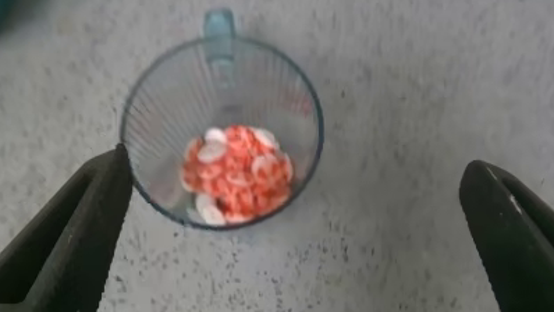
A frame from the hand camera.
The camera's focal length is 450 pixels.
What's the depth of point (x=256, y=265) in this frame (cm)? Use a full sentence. In this image, the depth of point (x=256, y=265) is roughly 27.6 cm.
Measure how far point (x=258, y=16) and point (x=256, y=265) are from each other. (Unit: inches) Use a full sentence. The 3D distance between point (x=258, y=16) and point (x=256, y=265) comes to 6.8 in.
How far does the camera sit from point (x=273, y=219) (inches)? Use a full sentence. Seen from the camera, point (x=273, y=219) lies at a depth of 11.2 in.
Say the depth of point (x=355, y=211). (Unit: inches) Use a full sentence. From the lens, point (x=355, y=211) is about 11.3 in away.
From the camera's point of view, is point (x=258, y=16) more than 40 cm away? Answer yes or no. no
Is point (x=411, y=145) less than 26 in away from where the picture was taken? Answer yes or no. yes
